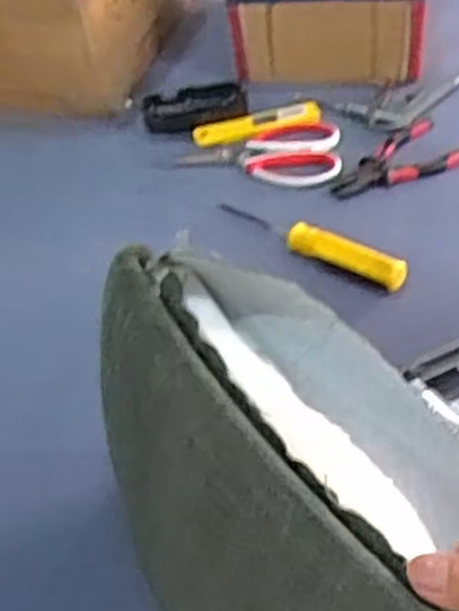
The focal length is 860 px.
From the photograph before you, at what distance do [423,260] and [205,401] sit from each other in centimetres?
37.8

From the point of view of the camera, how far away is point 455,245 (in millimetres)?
760

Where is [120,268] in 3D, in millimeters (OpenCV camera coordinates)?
(-63, -21, 523)

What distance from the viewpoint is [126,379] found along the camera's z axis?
0.508 meters

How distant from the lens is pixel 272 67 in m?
0.989

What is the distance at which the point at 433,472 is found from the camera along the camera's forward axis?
42.7 centimetres

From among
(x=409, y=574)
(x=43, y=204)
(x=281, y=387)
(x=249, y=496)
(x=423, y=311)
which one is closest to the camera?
(x=409, y=574)

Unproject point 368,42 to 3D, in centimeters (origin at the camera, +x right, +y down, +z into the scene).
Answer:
(15.4, -29.2, 95.3)

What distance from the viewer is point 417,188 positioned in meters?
0.840

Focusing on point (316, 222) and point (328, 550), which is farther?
point (316, 222)

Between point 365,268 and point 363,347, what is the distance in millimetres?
287

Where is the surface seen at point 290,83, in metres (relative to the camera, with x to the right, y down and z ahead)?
(0.070, -0.250, 0.983)

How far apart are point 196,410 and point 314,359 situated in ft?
0.255

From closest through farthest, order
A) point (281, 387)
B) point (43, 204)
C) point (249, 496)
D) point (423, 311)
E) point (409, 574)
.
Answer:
1. point (409, 574)
2. point (249, 496)
3. point (281, 387)
4. point (423, 311)
5. point (43, 204)

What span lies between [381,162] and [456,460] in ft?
1.604

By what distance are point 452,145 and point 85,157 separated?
0.377 metres

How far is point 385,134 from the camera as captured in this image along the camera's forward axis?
0.894 meters

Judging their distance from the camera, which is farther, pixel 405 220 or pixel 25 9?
pixel 25 9

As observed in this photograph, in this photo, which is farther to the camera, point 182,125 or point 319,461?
point 182,125

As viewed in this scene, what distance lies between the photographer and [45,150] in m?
0.918

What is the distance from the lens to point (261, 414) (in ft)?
1.393

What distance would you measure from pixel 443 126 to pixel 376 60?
131mm

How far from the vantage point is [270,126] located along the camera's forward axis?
932 mm
